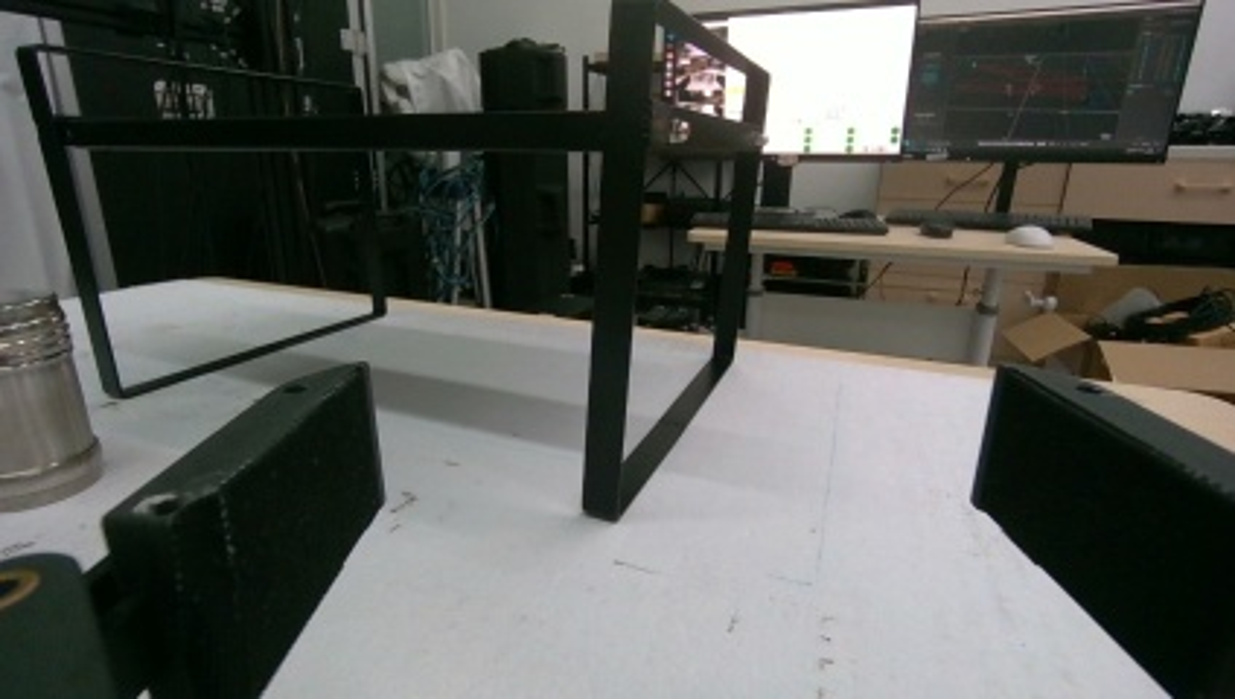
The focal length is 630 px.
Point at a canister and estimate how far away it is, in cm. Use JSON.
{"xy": [42, 403], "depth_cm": 24.4}
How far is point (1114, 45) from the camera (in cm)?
130.4
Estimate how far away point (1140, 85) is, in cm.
130.6
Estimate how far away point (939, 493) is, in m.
0.26
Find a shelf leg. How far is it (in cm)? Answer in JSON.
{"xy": [621, 263], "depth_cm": 20.9}
